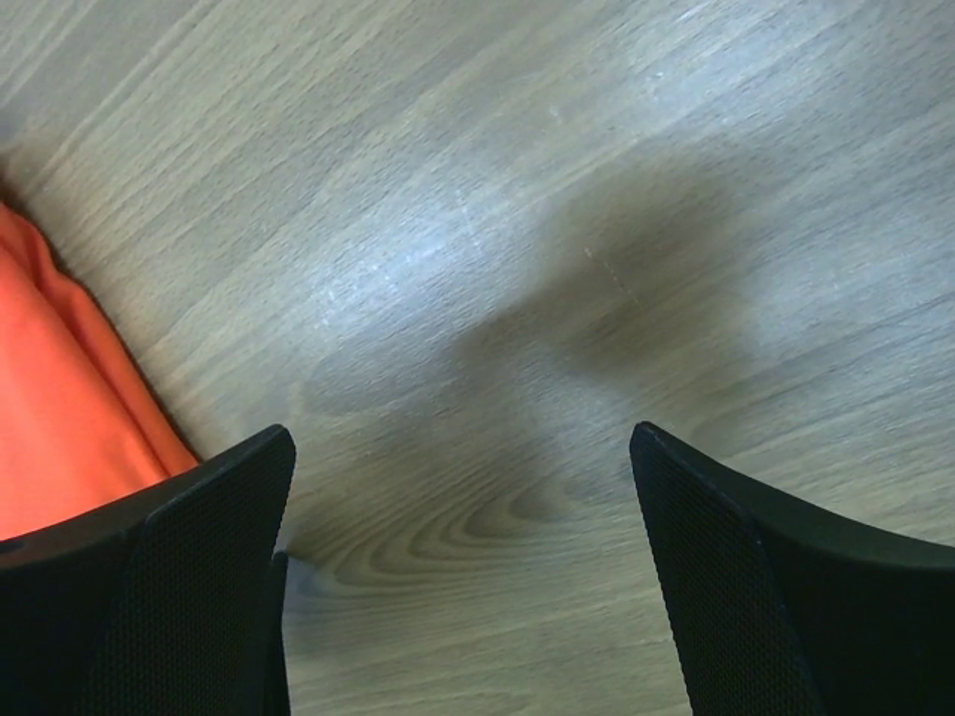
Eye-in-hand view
The along-axis distance from the fingertips to the orange t-shirt at (87, 439) works out to 4 cm.
To line up with the orange t-shirt at (87, 439), the gripper must shift left.
